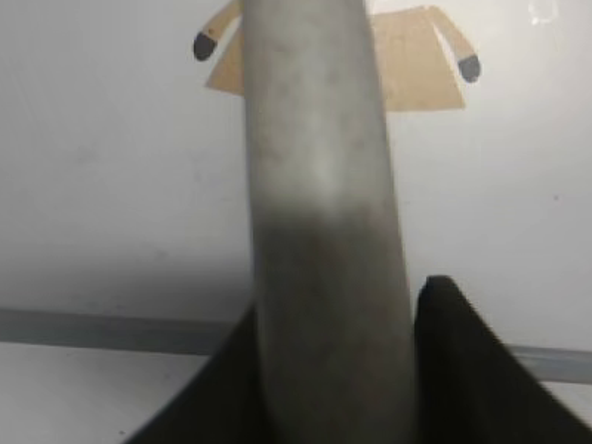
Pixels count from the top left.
Camera distance of the spot at (576, 74)? -> About 164 millimeters from the camera.
How far from the camera would you say the spot at (145, 116) is? -> I'd estimate 177 millimeters.
What's the camera's distance to the spot at (490, 181)? -> Depth: 169 millimeters.
How far does the spot at (167, 17) sit from the spot at (557, 228)? -> My estimate is 105 millimeters.
the spot at (315, 110) further from lens than the spot at (557, 228)
(Y/N) -> N.
Checking: how far is the spot at (490, 181) from the spot at (576, 74)? -> It comes to 32 millimeters.
Measure the straight-line distance from the spot at (145, 116) to the spot at (315, 110). -> It's about 97 millimeters.
depth from camera for the spot at (34, 176) -> Approximately 182 millimeters.
